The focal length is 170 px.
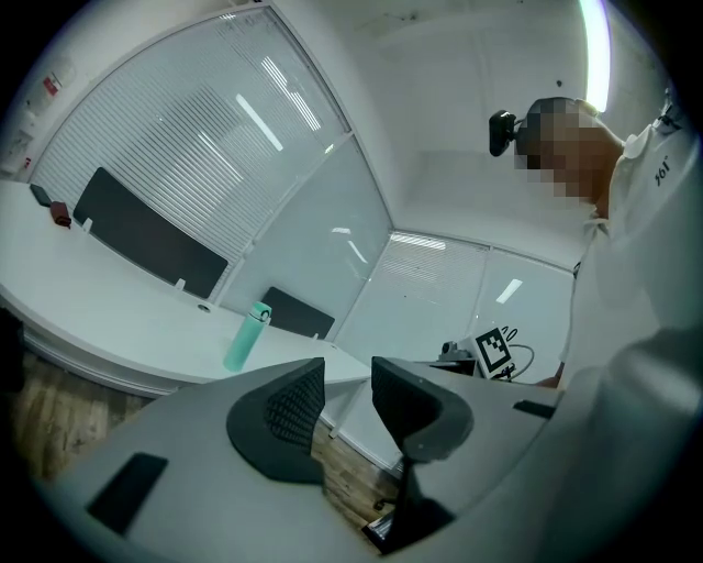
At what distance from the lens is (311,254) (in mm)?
1242

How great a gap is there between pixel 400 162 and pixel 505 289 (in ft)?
6.193

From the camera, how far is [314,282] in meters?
1.340

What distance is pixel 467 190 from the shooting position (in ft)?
6.085

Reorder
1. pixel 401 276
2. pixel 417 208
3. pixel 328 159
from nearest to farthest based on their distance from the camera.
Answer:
pixel 328 159, pixel 401 276, pixel 417 208

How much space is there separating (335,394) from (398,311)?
1.065 meters

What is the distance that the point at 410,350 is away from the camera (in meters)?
1.421

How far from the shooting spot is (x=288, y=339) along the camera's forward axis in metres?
1.048

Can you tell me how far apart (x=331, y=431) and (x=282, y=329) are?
112.6cm

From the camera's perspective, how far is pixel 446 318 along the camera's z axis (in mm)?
1395

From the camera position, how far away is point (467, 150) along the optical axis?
1.803m

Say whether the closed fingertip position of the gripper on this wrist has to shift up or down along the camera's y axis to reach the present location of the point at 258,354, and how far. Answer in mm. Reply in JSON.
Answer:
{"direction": "down", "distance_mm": 265}

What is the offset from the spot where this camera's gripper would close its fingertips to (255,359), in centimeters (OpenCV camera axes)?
(-38.3, 26.2, 45.2)

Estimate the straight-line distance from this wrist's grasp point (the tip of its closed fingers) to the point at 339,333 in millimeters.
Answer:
1783

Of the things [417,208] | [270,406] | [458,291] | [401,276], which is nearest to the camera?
[270,406]

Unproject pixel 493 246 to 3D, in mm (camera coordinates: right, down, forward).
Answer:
(1515, -339, 1430)

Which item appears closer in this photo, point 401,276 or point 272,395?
point 272,395

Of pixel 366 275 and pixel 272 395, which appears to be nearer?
pixel 272 395

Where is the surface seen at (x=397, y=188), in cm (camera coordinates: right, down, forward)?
(58.0, -113.8, 190.5)

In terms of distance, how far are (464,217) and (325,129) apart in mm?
1778

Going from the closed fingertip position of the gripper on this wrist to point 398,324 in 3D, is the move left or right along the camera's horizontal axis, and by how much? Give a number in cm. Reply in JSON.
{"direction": "right", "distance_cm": 45.7}

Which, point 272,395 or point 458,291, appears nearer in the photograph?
point 272,395

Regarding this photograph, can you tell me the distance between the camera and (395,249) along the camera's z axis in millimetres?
1971

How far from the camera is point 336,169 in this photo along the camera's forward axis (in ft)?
3.887

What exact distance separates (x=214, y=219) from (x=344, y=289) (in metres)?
1.245

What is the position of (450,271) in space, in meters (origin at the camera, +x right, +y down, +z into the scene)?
(1.028, -0.079, 1.560)

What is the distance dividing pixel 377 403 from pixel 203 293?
3.221 ft
